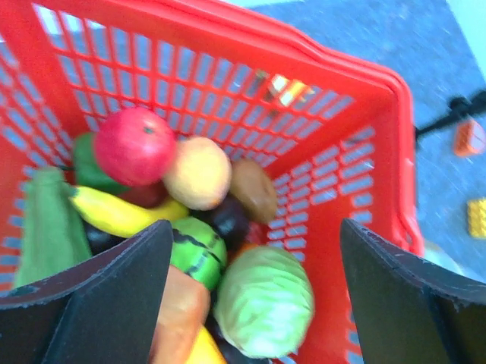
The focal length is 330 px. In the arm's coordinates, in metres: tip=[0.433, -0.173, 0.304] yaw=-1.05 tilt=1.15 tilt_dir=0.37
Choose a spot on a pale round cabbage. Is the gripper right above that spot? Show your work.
Pale round cabbage: pixel (263, 310)
Where the gripper would land: (199, 245)
Offset right in the image ≈ 0.048 m
Offset up in the image ≈ -0.055 m
Image right, in the arm's axes = (cos(yaw), sin(yaw)) = (cos(-1.05), sin(-1.05)) = (0.498, -0.867)
Image up, in the arm's axes = (-sin(yaw), cos(yaw)) = (0.867, 0.498)
Move = offset right * image right + offset up * image up = 0.048 * (0.498, -0.867) + (-0.055) * (0.867, 0.498) = (-0.024, -0.069) m
Target = tip + move = (0.433, -0.173) + (-0.024, -0.069) = (0.409, -0.242) m
Distance to move = sqrt((-0.024)^2 + (-0.069)^2) = 0.073 m
Lined up (within 0.02 m)? 0.073 >= 0.02, so no
